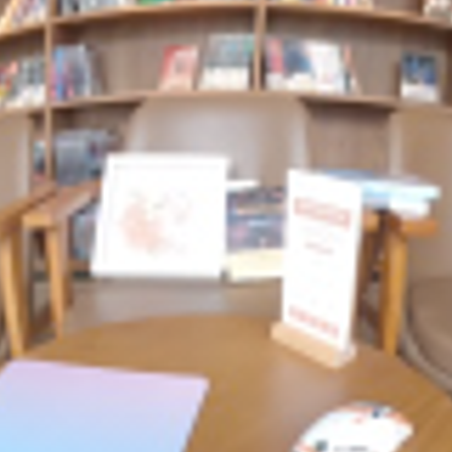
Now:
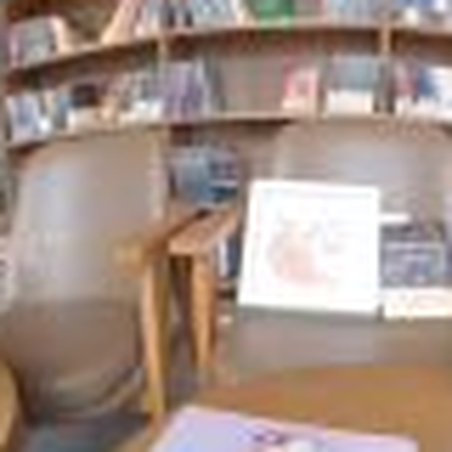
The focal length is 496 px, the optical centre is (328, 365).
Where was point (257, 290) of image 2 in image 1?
[109, 260]
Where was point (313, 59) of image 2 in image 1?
[192, 39]
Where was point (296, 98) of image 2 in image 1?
[175, 78]
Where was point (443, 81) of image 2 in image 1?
[318, 56]
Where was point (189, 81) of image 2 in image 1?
[71, 66]
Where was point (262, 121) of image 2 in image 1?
[142, 101]
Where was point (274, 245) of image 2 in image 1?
[126, 217]
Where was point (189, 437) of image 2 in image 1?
[10, 385]
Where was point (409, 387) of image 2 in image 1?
[218, 333]
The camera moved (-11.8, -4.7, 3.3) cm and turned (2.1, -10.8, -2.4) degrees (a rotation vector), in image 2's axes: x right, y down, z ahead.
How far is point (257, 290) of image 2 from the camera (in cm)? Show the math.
Match in image 1: (109, 260)
Lens distortion: too large to triangulate
Depth by eye ≈ 101.8 cm
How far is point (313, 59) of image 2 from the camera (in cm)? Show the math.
Match in image 1: (192, 39)
Lens distortion: too large to triangulate
Depth by eye ≈ 182.8 cm
